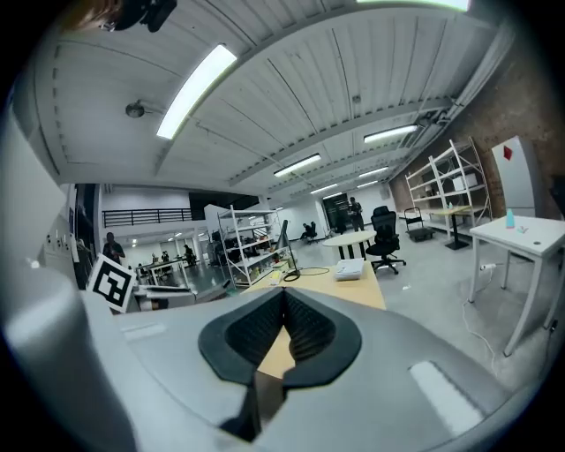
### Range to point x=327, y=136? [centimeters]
The camera is 205.8 cm from point x=327, y=136.

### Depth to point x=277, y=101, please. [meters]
I'd say 1.311 m.

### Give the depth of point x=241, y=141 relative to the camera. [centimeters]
I'd say 194.7 cm.

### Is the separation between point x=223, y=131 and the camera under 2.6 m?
yes

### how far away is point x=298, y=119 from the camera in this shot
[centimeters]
Point x=298, y=119 sits about 172.7 cm away.

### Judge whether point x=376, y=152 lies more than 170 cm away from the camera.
yes

